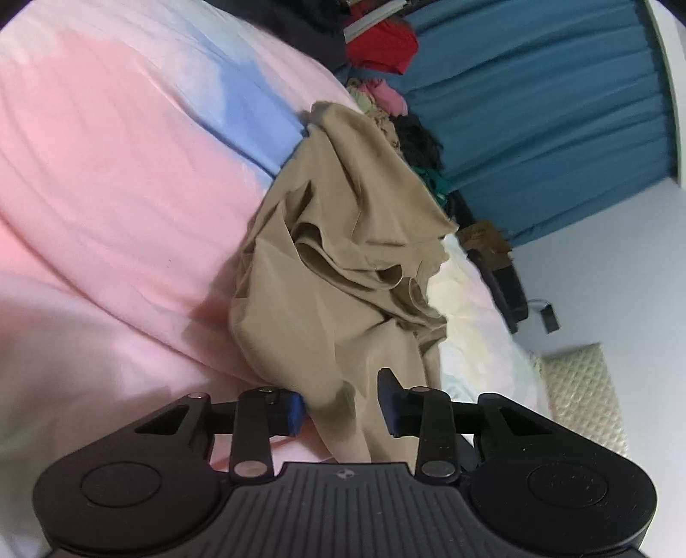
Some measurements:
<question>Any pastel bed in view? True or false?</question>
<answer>true</answer>
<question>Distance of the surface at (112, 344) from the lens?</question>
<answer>about 11.0 centimetres</answer>
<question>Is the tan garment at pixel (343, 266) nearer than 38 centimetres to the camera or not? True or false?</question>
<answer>true</answer>
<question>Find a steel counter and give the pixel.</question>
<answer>The camera can't see the steel counter from here.</answer>
